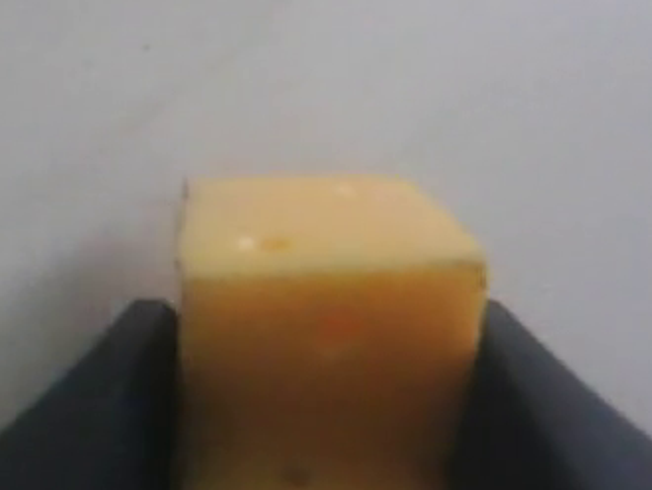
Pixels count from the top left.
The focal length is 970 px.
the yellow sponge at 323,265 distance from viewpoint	103 millimetres
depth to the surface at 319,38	163 millimetres
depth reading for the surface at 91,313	147 millimetres
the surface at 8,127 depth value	143 millimetres
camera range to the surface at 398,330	107 millimetres
